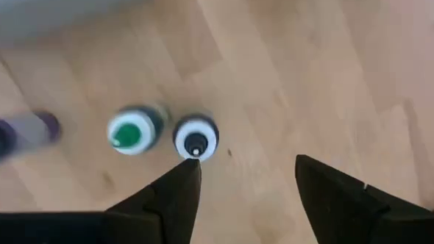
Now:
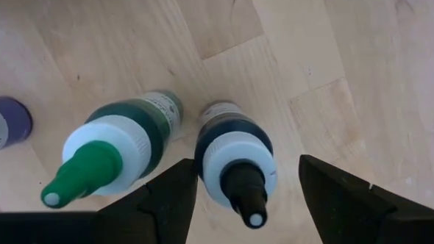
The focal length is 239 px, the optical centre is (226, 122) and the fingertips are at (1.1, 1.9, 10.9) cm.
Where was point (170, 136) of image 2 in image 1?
[163, 130]
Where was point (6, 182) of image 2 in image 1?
[40, 175]
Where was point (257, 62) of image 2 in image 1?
[220, 80]
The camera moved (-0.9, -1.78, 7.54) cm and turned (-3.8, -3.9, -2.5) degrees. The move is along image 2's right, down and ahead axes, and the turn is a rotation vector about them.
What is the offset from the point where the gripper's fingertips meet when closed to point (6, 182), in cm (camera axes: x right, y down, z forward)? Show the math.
Same point in image 1: (40, 175)
Lens distortion: small
Corrected for the turn = (40, 175) rotated by (3.8, 3.9, 2.5) degrees = (65, 149)
Parallax in x = 65 - 6 = 59 px
Pixels from centre = 65 - 226 = -161 px
Depth = (focal length * move right - pixels from centre * move ahead) / parallax = (239 * (-0.9) - (-161) * 7.54) / 59 = (-215.1 - (-1213.94)) / 59 = 998.84 / 59 = 16.9 cm
Right of the camera ≈ -15.7 cm
Down from the camera ≈ 4.3 cm
Offset = (right, down, depth) - fingertips = (-15.7, 4.3, 16.9) - (1.1, 1.9, 10.9) = (-16.8, 2.4, 6.0) cm
Would closing now pinch that exact spot? no
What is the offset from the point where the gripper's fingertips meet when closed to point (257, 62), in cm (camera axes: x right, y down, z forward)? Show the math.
Same point in image 1: (220, 80)
Lens distortion: small
Corrected for the turn = (220, 80) rotated by (3.8, 3.9, 2.5) degrees = (239, 64)
Parallax in x = 239 - 257 = -18 px
Pixels from centre = 239 - 226 = 13 px
Depth = (focal length * move right - pixels from centre * move ahead) / parallax = (239 * (-0.9) - 13 * 7.54) / (-18) = (-215.1 - 98.02) / (-18) = -313.12 / (-18) = 17.4 cm
Right of the camera = (x - centre x) * depth / focal length = (257 - 226) * 17.4 / 239 = 2.3 cm
Down from the camera = (y - centre y) * depth / focal length = (62 - 122) * 17.4 / 239 = -4.4 cm
Offset = (right, down, depth) - fingertips = (2.3, -4.4, 17.4) - (1.1, 1.9, 10.9) = (1.2, -6.3, 6.5) cm
Would closing now pinch that exact spot? no
